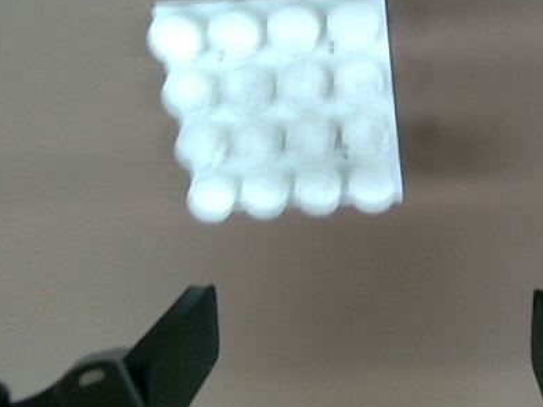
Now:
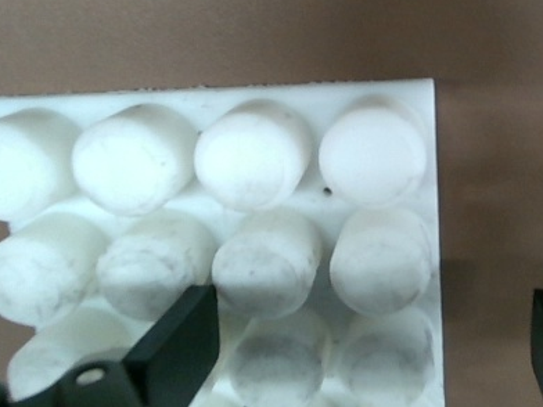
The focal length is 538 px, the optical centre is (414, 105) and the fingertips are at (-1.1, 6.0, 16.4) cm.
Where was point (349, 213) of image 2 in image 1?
[342, 56]
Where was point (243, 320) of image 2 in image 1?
[292, 113]
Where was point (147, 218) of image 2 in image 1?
[244, 61]
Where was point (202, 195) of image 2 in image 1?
[271, 48]
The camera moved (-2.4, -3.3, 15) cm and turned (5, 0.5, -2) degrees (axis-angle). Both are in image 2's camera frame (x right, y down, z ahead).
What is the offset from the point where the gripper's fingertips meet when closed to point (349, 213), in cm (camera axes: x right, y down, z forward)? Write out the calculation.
Same point in image 1: (342, 56)
Lens distortion: small
Without the rotation = (342, 56) rotated by (-5, -0.5, 2) degrees = (338, 100)
Shift in y = 100 - 213 = -113 px
Pixels from centre = 100 - 105 = -5 px
Depth = (focal length × move down - pixels from centre × move ahead) / shift = (538 × (-3.3) - (-5) × 15) / (-113) = (-1775.4 - (-75)) / (-113) = -1700.4 / (-113) = 15.0 cm
Right of the camera = (x - centre x) × depth / focal length = (349 - 414) × 15.0 / 538 = -1.8 cm
Down from the camera = (y - centre y) × depth / focal length = (213 - 105) × 15.0 / 538 = 3.0 cm
Offset = (right, down, depth) - fingertips = (-1.8, 3.0, 15.0) - (-1.1, 6.0, 16.4) = (-0.7, -3.0, -1.4) cm
Between the fingers? no
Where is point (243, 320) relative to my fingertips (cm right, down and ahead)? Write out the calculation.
Same point in image 1: (292, 113)
Lens distortion: small
Without the rotation = (292, 113) rotated by (-5, -0.5, 2) degrees = (285, 156)
Shift in y = 156 - 320 = -164 px
Pixels from centre = 156 - 105 = 51 px
Depth = (focal length × move down - pixels from centre × move ahead) / shift = (538 × (-3.3) - 51 × 15) / (-164) = (-1775.4 - 765) / (-164) = -2540.4 / (-164) = 15.5 cm
Right of the camera = (x - centre x) × depth / focal length = (243 - 414) × 15.5 / 538 = -4.9 cm
Down from the camera = (y - centre y) × depth / focal length = (320 - 105) × 15.5 / 538 = 6.2 cm
Offset = (right, down, depth) - fingertips = (-4.9, 6.2, 15.5) - (-1.1, 6.0, 16.4) = (-3.8, 0.2, -0.9) cm
Between the fingers? maybe
